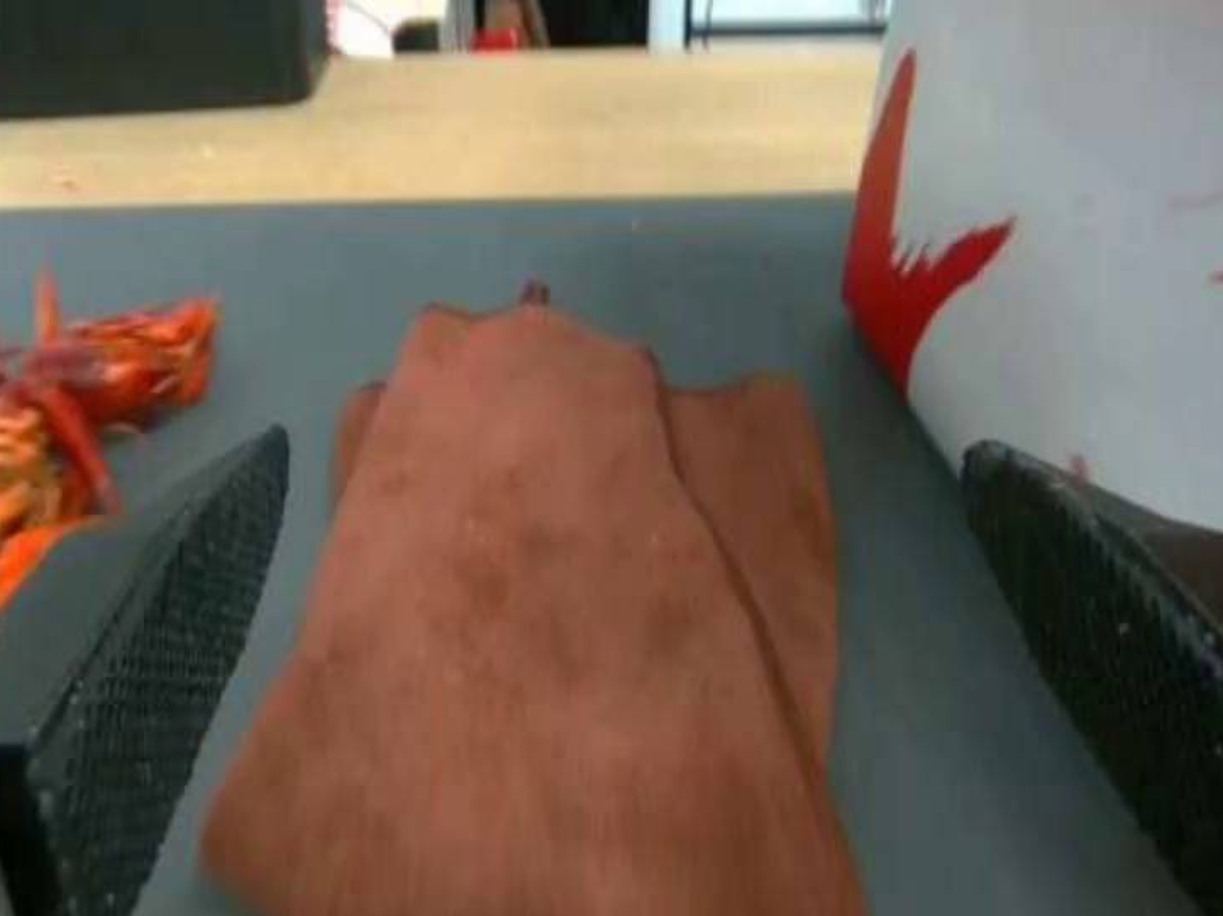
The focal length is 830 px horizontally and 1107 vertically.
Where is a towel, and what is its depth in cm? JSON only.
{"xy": [569, 623], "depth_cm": 21.6}
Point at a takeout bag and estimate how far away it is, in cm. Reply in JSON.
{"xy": [1142, 200], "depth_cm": 18.7}
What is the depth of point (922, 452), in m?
0.30
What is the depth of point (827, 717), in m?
0.20
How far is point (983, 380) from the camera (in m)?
0.25
